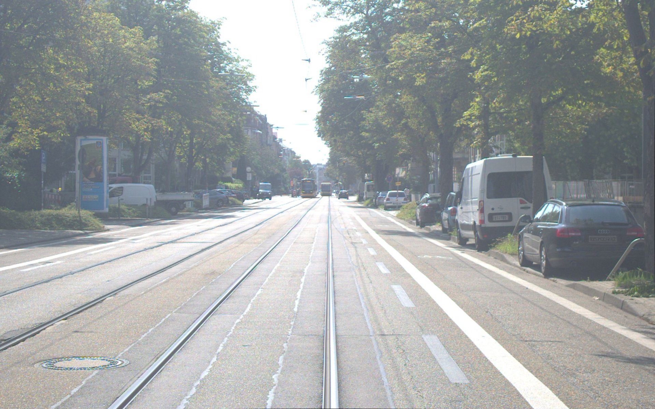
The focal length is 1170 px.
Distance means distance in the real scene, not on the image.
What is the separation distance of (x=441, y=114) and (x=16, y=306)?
1359 inches

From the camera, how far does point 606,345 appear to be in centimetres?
1185

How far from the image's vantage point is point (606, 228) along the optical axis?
20.8 m

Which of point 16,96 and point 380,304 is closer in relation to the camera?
point 380,304

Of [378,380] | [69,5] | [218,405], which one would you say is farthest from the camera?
[69,5]

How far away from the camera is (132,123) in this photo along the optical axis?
55136 mm

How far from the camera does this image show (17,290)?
663 inches

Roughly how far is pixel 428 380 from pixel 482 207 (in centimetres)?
2313

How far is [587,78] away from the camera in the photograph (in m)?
26.2

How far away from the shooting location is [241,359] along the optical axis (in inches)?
405

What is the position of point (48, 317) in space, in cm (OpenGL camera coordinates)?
(-320, -135, -1350)

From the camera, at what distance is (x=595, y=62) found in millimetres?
25860

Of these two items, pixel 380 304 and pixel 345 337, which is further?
pixel 380 304

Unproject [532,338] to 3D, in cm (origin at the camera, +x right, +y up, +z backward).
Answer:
(216, -143, -1218)

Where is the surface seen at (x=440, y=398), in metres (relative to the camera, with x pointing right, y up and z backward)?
(0.82, -1.40, -8.33)

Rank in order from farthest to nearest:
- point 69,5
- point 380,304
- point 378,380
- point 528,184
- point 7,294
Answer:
point 69,5
point 528,184
point 7,294
point 380,304
point 378,380

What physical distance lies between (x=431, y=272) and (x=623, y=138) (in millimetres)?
60740

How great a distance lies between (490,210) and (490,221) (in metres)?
0.43

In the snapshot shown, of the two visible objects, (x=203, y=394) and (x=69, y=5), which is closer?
(x=203, y=394)

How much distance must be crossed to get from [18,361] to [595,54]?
18.7 m

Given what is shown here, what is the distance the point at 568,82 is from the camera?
91.7 feet

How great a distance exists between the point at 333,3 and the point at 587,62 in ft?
77.5

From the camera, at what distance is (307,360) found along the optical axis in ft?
33.6
